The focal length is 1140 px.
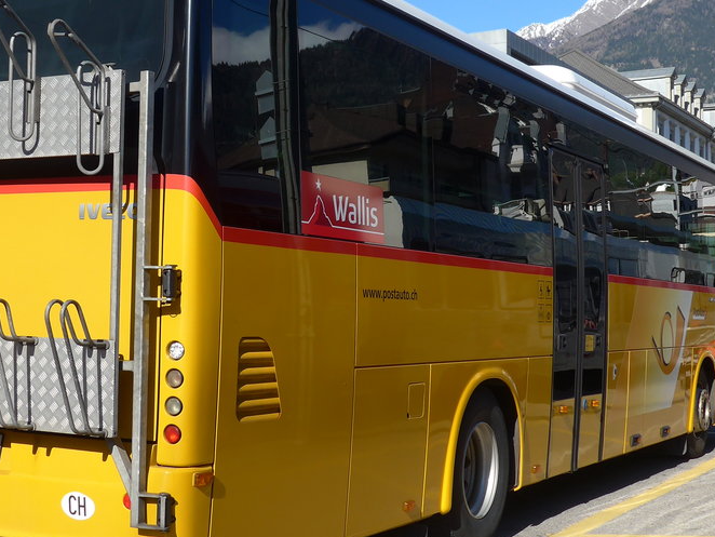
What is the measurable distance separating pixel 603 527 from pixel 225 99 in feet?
16.1

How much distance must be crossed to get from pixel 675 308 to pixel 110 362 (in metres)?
7.96

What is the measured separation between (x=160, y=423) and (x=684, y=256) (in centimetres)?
818

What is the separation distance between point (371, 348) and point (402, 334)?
36cm

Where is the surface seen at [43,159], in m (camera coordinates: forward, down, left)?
(5.02, -0.49, 1.41)

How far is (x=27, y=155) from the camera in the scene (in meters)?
4.93

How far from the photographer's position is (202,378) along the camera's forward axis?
4726 mm

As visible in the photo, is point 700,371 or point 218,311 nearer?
point 218,311

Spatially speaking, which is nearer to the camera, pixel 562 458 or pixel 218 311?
pixel 218 311

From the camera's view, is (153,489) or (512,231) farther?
(512,231)

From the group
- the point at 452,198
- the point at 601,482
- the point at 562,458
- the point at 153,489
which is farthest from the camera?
the point at 601,482

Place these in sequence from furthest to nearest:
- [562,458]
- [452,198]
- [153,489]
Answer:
[562,458] > [452,198] > [153,489]

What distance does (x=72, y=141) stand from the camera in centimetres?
482

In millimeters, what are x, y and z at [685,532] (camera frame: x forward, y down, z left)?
(8331, 1843, -2284)

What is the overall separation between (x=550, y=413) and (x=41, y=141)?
4.63 m

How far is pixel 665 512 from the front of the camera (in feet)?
30.0

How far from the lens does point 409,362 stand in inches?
247

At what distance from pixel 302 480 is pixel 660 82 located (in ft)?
258

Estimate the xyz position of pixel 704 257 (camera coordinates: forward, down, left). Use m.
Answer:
(12.58, -0.12, -3.68)

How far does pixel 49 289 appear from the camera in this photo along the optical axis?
5.00 metres

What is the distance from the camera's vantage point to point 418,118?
660cm

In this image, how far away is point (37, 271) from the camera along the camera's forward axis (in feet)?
16.5

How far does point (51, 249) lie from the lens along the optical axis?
5004mm
